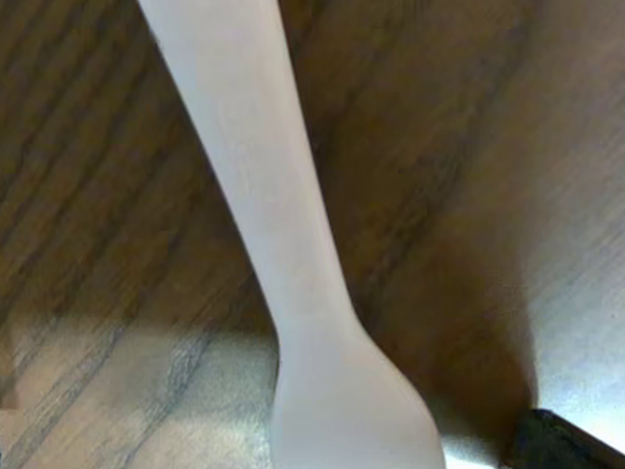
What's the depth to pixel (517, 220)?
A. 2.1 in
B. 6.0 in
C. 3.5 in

C

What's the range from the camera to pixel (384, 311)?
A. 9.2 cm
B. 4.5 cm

A

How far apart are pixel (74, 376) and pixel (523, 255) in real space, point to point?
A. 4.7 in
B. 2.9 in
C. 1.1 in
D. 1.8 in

B

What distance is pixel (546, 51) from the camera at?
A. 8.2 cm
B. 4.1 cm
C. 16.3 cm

A

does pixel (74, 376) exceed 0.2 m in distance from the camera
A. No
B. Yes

A

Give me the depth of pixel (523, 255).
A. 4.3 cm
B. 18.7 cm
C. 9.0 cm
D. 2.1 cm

C

